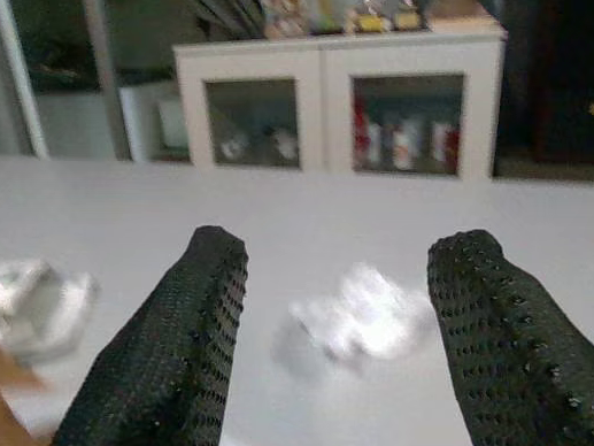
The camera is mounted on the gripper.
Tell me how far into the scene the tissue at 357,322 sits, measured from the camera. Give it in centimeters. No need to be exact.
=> About 33 centimeters
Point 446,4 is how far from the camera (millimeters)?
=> About 1121 millimeters
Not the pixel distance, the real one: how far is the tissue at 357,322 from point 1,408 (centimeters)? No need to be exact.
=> About 22 centimeters
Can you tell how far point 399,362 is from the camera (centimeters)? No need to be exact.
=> About 29 centimeters
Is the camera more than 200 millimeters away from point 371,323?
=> Yes
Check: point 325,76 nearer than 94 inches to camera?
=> Yes
